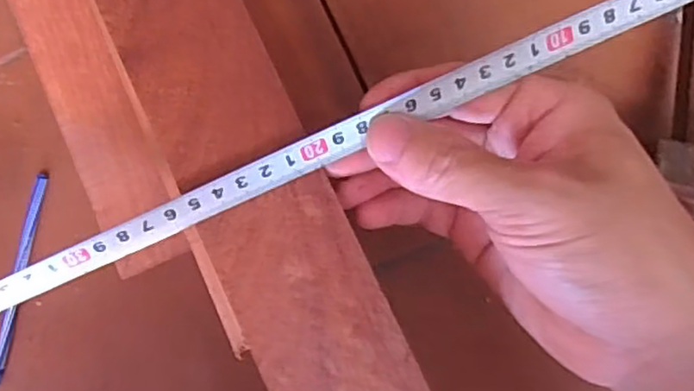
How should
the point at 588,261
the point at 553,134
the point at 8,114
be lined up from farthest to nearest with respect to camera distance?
the point at 8,114 > the point at 553,134 > the point at 588,261

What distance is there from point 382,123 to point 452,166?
3.1 cm

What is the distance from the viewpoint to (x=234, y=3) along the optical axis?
243mm

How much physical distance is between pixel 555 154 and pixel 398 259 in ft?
0.594

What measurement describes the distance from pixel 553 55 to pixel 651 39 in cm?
21.5

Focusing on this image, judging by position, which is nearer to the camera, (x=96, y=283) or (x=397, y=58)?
(x=397, y=58)

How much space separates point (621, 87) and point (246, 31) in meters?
0.273

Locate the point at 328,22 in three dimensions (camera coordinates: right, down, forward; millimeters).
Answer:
(-11, -98, 354)

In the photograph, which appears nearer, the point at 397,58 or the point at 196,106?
the point at 196,106

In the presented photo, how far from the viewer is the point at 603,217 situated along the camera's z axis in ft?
0.699

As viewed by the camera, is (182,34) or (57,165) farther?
(57,165)

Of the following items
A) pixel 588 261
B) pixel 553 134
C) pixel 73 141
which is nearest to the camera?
pixel 588 261

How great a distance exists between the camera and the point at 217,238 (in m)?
0.243

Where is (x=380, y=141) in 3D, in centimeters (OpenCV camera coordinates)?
(1.1, -2.1, 24.0)

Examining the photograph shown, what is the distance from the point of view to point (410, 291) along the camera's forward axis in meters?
0.409

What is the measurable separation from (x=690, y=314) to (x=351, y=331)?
10.5 centimetres

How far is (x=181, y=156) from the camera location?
242 mm

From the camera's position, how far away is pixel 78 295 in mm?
393

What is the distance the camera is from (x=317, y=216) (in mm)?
247

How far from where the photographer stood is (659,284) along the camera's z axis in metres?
0.214

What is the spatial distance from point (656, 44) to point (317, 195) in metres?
0.290

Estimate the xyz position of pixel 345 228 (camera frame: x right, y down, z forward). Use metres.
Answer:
(-0.002, 0.012, 0.248)

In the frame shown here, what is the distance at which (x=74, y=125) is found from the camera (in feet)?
1.126
